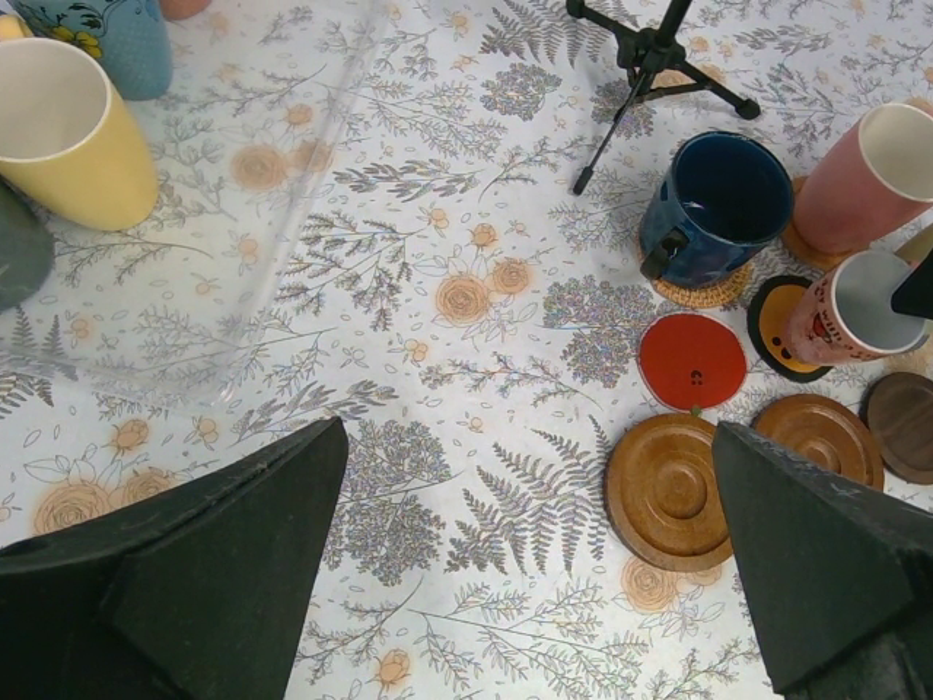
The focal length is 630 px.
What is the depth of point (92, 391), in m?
0.40
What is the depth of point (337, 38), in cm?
51.5
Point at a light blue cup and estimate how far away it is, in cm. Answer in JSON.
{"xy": [114, 28], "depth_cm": 39.4}
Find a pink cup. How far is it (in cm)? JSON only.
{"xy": [908, 161], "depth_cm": 46.9}
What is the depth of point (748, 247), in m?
0.41
